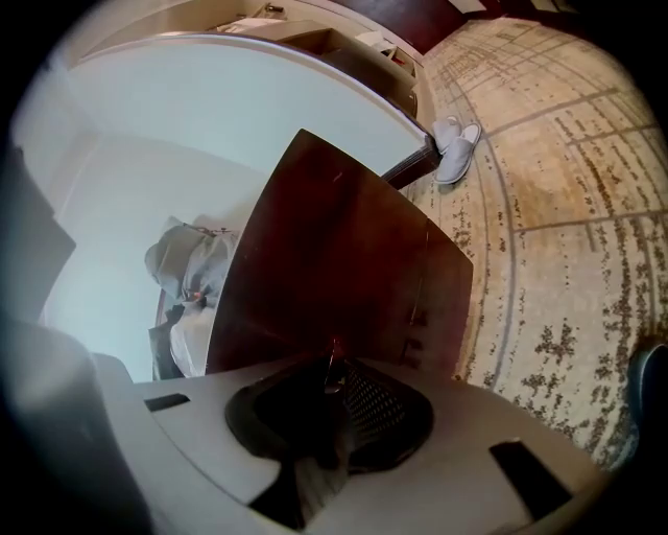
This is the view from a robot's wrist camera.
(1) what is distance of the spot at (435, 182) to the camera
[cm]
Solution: 46.6 centimetres
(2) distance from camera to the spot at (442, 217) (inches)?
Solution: 16.4 inches
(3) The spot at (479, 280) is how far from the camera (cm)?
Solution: 27.7 centimetres
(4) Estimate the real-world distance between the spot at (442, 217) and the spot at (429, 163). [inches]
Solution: 9.6 inches
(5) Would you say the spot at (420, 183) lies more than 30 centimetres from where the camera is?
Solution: Yes
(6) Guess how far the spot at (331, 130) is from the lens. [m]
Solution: 0.473 metres
